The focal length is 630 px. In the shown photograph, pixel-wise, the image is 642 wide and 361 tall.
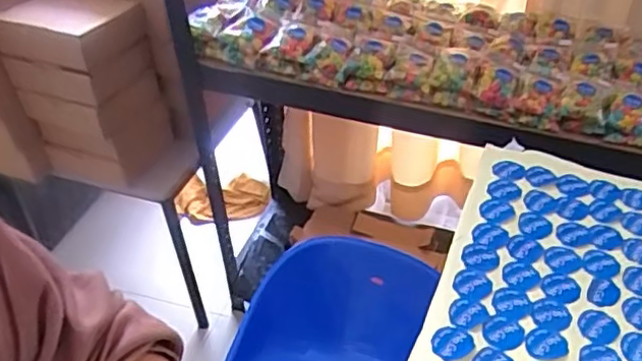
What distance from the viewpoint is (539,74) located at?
0.992m

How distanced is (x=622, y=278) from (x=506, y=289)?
0.301 feet

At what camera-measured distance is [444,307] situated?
0.431 meters

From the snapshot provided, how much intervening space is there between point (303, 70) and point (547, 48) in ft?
1.339

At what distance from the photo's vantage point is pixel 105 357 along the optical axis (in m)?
0.304

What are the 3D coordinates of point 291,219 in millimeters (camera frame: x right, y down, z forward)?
(-67, 101, 1625)

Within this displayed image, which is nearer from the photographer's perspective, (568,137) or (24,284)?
(24,284)

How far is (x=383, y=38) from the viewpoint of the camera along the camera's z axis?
1.098m

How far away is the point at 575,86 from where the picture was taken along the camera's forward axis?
0.952 meters

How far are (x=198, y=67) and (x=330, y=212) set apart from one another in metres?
0.616

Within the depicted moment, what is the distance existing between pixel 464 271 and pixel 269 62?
69.7 centimetres

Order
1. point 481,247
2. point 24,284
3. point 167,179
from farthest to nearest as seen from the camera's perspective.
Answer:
point 167,179 → point 481,247 → point 24,284

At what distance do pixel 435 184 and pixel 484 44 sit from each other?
0.602 m

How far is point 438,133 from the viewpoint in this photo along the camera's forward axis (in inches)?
39.78

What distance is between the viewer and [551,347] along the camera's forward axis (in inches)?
15.80

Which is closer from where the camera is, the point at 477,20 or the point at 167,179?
the point at 477,20

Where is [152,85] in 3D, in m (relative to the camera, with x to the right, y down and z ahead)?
(-0.318, -0.178, 1.323)

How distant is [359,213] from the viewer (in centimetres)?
163.8

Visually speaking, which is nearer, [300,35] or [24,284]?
[24,284]

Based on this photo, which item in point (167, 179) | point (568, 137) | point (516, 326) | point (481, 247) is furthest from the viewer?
point (167, 179)

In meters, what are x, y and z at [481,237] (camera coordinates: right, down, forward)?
(0.127, 0.044, 0.482)

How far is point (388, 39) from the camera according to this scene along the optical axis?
3.559 feet

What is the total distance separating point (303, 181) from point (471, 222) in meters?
1.161
